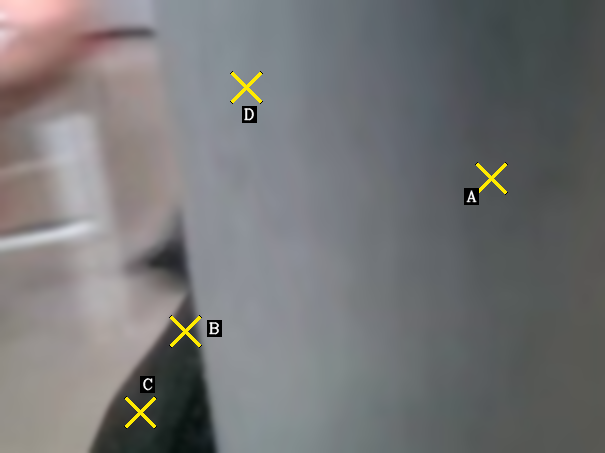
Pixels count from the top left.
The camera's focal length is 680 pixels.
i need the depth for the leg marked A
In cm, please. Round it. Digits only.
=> 5
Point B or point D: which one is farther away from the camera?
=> point B
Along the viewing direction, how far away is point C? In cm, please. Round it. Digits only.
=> 7
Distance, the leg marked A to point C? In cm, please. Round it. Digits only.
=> 4
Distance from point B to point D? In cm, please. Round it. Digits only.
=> 3
